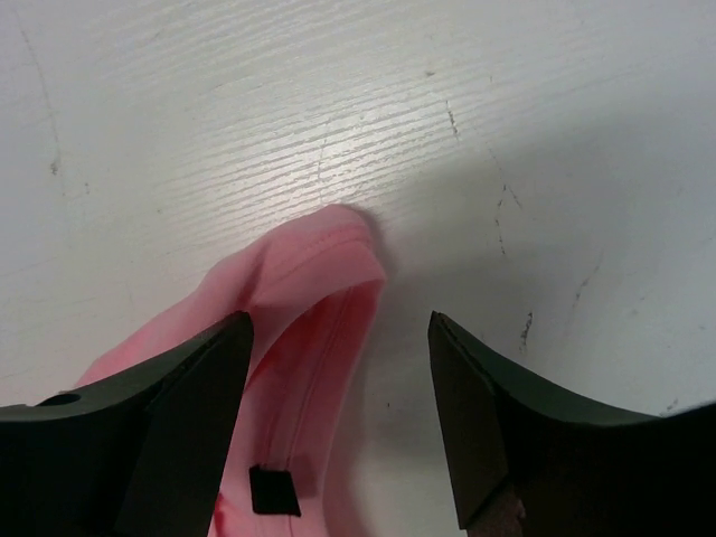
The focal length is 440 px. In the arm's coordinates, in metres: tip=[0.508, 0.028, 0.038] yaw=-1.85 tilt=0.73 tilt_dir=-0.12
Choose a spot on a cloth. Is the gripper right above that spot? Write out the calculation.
Cloth: at (309, 280)
Where the gripper would land: (343, 318)
Offset right in the picture ≈ -0.009 m
Offset up in the picture ≈ 0.016 m
Picture right, in the arm's axes = (cos(yaw), sin(yaw)) = (cos(-1.85), sin(-1.85)) = (-0.276, -0.961)
Picture up, in the arm's axes = (-sin(yaw), cos(yaw)) = (0.961, -0.276)
Move = offset right × picture right + offset up × picture up = -0.009 × (-0.276, -0.961) + 0.016 × (0.961, -0.276) = (0.018, 0.004) m
Goal = tip + move = (0.508, 0.028) + (0.018, 0.004) = (0.526, 0.032) m
Length of the move = √(0.018² + 0.004²) = 0.018 m
Lined up (within 0.02 m)? 0.018 < 0.02, so yes
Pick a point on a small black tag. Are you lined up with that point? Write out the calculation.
Small black tag: at (272, 487)
Where the gripper would land: (343, 318)
Offset right in the picture ≈ -0.021 m
Offset up in the picture ≈ -0.055 m
Picture right, in the arm's axes = (cos(yaw), sin(yaw)) = (cos(-1.85), sin(-1.85)) = (-0.276, -0.961)
Picture up, in the arm's axes = (-sin(yaw), cos(yaw)) = (0.961, -0.276)
Move = offset right × picture right + offset up × picture up = -0.021 × (-0.276, -0.961) + (-0.055) × (0.961, -0.276) = (-0.047, 0.035) m
Goal = tip + move = (0.508, 0.028) + (-0.047, 0.035) = (0.461, 0.063) m
Length of the move = √((-0.047)² + 0.035²) = 0.059 m
Lined up (within 0.02 m)? 0.059 ≥ 0.02, so no
